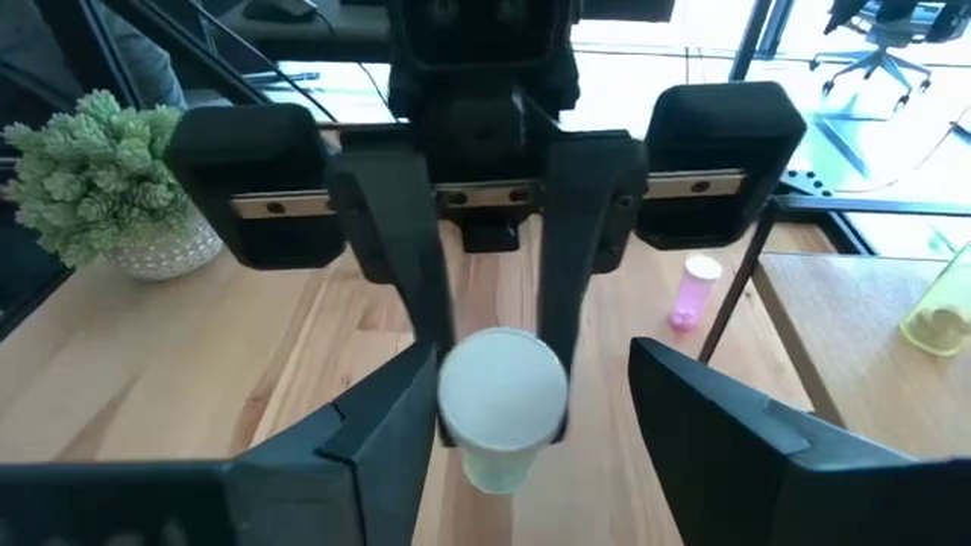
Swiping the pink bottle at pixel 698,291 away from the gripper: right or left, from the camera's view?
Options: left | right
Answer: right
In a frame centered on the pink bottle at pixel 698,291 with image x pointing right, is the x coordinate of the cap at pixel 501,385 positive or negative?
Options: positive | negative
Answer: negative
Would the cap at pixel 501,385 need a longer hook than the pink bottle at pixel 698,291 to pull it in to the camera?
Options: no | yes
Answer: no
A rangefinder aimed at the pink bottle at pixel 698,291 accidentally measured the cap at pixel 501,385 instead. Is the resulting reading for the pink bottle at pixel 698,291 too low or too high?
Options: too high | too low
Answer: too low
